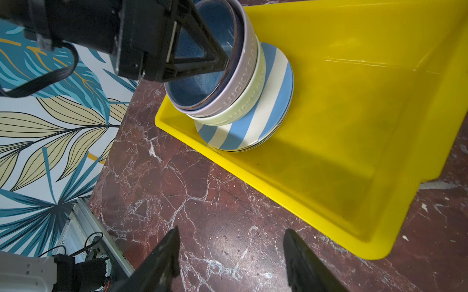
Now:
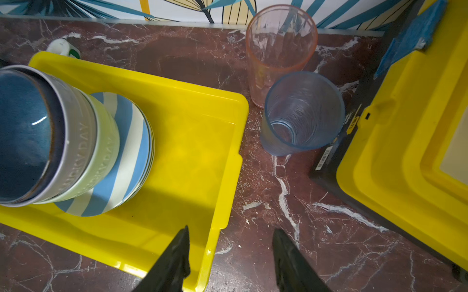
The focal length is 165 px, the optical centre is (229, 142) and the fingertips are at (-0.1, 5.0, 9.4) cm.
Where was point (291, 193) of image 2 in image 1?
out of view
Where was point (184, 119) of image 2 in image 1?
[327, 69]
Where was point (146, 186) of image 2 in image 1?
[274, 137]
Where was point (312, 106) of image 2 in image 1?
out of view
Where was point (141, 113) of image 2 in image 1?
[285, 56]
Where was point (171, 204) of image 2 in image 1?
[301, 160]
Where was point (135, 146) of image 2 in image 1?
[275, 89]
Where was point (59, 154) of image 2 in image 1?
[235, 62]
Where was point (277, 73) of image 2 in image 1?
out of view
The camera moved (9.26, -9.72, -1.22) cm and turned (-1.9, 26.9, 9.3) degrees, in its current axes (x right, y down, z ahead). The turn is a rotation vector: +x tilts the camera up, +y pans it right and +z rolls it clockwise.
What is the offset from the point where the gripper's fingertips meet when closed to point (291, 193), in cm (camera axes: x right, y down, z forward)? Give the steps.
In image 1: out of view, so can't triangulate
Depth: about 29.4 cm
Right of the camera: about 11.0 cm
Down from the camera: about 8.4 cm
Offset = (right, down, depth) - fingertips = (11.0, 8.4, 29.4) - (-0.1, 5.0, 9.4) = (11.1, 3.4, 20.0) cm
Between the fingers? no
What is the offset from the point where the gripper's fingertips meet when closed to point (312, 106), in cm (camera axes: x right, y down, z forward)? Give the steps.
In image 1: out of view, so can't triangulate
Depth: about 22.2 cm
Right of the camera: about 11.1 cm
Down from the camera: about -4.5 cm
Offset = (right, down, depth) - fingertips = (11.1, -4.5, 22.2) - (-0.1, 5.0, 9.4) = (11.2, -9.5, 12.8) cm
Between the fingers? no
